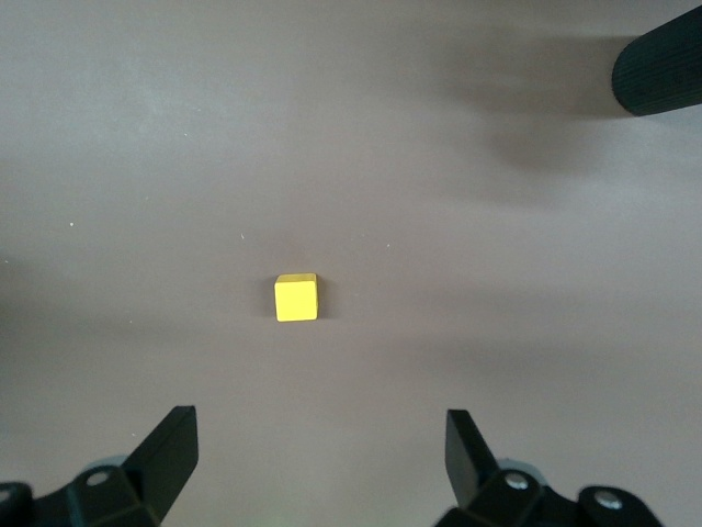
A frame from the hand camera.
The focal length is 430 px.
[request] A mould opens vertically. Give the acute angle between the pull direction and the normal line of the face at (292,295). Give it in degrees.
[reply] 2°
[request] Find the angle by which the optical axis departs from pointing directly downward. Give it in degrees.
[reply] 11°
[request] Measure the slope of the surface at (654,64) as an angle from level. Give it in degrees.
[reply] 81°
